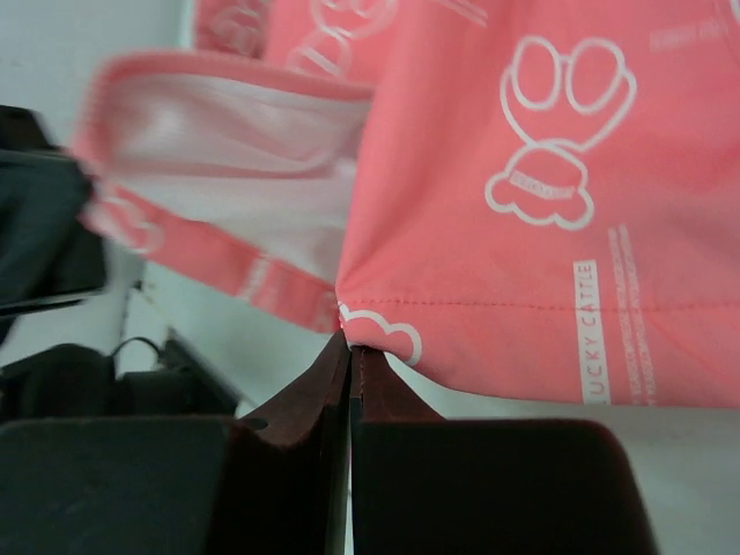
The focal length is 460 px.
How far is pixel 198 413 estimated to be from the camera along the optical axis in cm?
43.7

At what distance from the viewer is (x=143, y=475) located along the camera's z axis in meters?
0.031

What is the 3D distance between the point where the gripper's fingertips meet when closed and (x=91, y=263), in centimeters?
14.7

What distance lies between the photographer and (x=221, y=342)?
0.435 metres

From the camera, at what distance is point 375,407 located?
0.084 m

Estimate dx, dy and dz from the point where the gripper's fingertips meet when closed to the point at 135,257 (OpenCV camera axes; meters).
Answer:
(-0.349, -0.054, 0.532)

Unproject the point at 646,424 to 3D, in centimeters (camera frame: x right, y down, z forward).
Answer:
(9.7, 5.1, 15.9)

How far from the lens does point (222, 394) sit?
408 millimetres

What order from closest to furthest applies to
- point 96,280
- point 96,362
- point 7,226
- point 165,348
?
1. point 7,226
2. point 96,280
3. point 96,362
4. point 165,348

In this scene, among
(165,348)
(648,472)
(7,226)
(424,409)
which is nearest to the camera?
(424,409)

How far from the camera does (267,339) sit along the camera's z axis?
0.367m

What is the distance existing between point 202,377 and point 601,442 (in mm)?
452

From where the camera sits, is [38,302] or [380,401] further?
[38,302]

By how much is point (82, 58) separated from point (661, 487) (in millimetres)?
736

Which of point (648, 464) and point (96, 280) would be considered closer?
point (648, 464)

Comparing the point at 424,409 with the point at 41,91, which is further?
the point at 41,91

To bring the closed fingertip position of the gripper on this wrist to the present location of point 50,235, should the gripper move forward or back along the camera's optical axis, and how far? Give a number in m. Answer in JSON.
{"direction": "forward", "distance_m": 0.039}

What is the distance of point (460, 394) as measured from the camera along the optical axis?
0.724 ft

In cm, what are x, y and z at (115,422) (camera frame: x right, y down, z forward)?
(-1.9, 1.1, 3.4)

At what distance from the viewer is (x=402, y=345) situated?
0.122 metres

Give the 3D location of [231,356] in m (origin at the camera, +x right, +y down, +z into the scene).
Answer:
(-0.127, 0.069, 0.414)

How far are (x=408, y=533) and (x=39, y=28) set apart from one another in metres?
0.743

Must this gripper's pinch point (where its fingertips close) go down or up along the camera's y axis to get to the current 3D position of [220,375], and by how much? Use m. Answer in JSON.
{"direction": "down", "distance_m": 0.070}

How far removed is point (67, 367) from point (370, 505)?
421 millimetres

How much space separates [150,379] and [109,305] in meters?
0.325

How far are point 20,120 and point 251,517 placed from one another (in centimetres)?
26.0

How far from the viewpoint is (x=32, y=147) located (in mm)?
206
